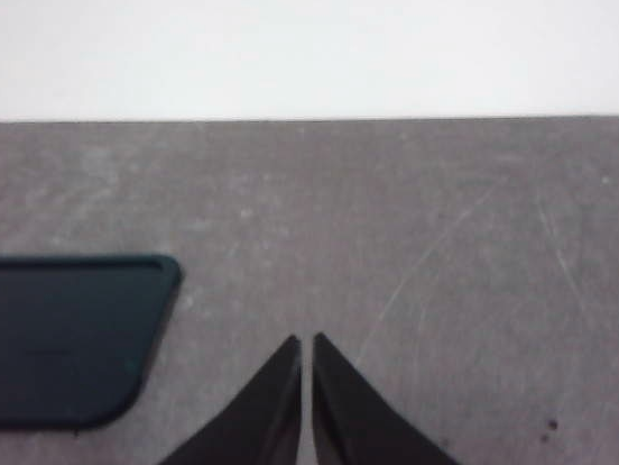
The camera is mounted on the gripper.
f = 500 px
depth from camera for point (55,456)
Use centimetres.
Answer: 25.8
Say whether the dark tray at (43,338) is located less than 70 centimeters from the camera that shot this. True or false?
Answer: true
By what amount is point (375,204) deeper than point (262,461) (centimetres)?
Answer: 41.7
